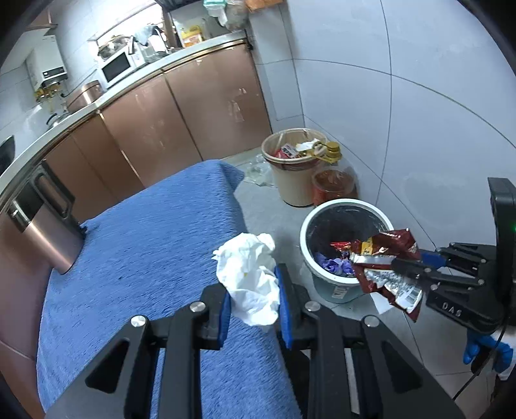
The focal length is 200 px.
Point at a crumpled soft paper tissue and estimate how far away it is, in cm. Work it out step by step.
Position in the image: (252, 277)
Edge pixels: (222, 284), (276, 279)
Size in the image = √((276 - 222)² + (284 - 279)²) = 54 px
Actual size ≈ 2.8 cm
Depth = focal length × actual size / size in the image = 200 × 2.8 / 54 = 10.4 cm
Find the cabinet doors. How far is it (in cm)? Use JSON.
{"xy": [193, 110], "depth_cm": 92.9}
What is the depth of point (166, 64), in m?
0.70
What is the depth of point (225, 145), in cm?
112.9
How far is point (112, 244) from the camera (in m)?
0.33
